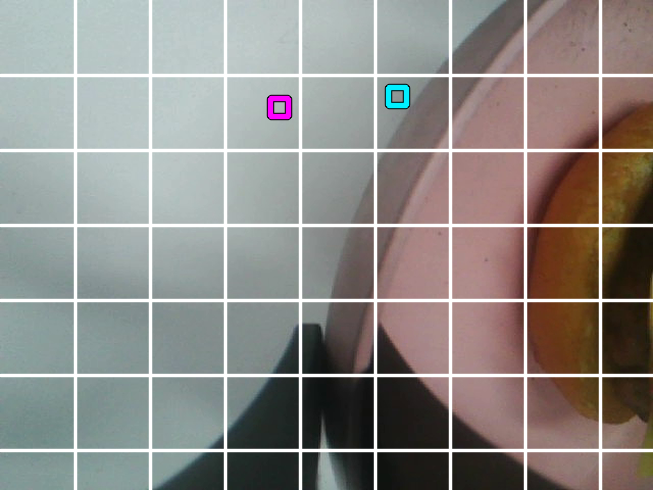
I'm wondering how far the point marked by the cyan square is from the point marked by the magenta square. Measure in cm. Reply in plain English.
A straight line from the point marked by the magenta square to the point marked by the cyan square would be 5 centimetres long.
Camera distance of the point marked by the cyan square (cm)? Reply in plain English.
The point marked by the cyan square appears at a camera distance of 25 centimetres.
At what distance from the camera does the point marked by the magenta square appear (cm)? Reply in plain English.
Seen from the camera, the point marked by the magenta square lies at a depth of 23 centimetres.
